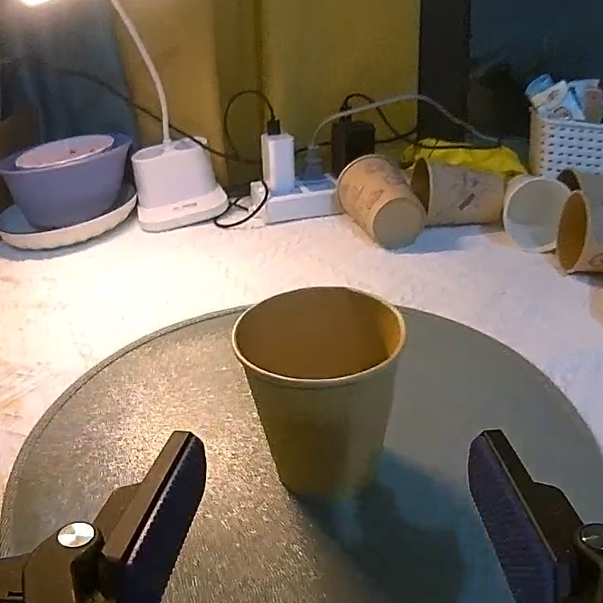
[request] i need to know: does the tan paper cup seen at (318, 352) go farther from the camera or closer to the camera when it's moved to the desk lamp?
[reply] farther
[request] So if the tan paper cup seen at (318, 352) were to go to where the white basket seen at (559, 143) is, what's that move in the camera's left/right, up/down and forward/back? Use cm.
[reply] 24.0 cm right, 19.2 cm up, 23.2 cm forward
[request] Seen in the photo, is the desk lamp positioned left or right of the power strip?
[reply] left
[request] Image question: is the tan paper cup up or down from the desk lamp?
[reply] down
[request] With respect to the tan paper cup, where is the power strip in depth from the camera: closer or farther?
[reply] farther
